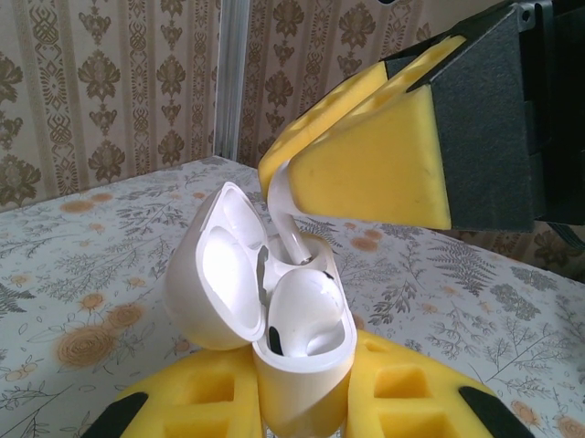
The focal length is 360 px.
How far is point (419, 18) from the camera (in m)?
0.564
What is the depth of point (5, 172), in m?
0.474
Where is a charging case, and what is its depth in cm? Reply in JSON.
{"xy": [226, 268], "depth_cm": 7.2}
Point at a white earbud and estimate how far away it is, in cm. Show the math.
Location: (305, 310)
Endpoints: (268, 312), (342, 312)
Size in the image = 342 − 268 = 74 px
Actual size ≈ 1.5 cm
Distance from the camera = focal length × actual size / size in the image = 360 × 1.5 / 74 = 7.3 cm
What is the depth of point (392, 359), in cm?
7.1
